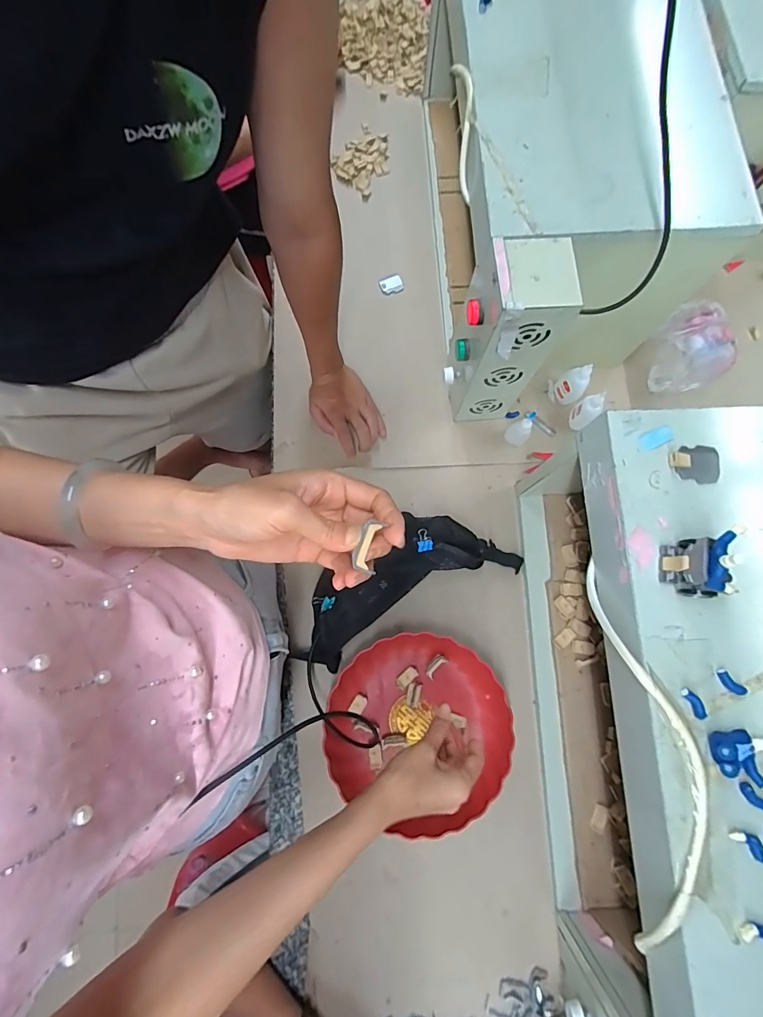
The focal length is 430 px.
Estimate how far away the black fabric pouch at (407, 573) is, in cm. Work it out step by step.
Opposite edges: (313, 663), (510, 552)
Real span: about 31.3 cm
Span in pixels = sqrt((510 - 313)^2 + (663 - 552)^2) = 226 px
Depth = focal length * real span / span in pixels = 430 * 31.3 / 226 = 59.6 cm
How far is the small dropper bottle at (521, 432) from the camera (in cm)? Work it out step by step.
Opposite edges: (506, 442), (535, 413)
Real span: about 6.2 cm
Span in pixels = sqrt((535 - 506)^2 + (442 - 413)^2) = 41 px
Depth = focal length * real span / span in pixels = 430 * 6.2 / 41 = 65.0 cm
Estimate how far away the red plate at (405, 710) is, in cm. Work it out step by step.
Opposite edges: (418, 632), (418, 839)
Real span: about 28.0 cm
Span in pixels = 839 - 632 = 207 px
Depth = focal length * real span / span in pixels = 430 * 28.0 / 207 = 58.2 cm
